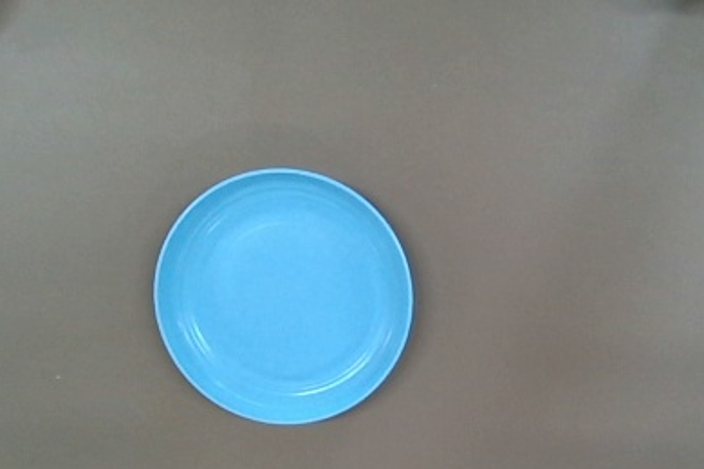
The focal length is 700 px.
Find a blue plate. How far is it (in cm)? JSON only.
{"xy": [284, 300], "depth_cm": 55.7}
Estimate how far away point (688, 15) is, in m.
0.512
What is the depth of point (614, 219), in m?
0.543
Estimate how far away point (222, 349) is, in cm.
56.6
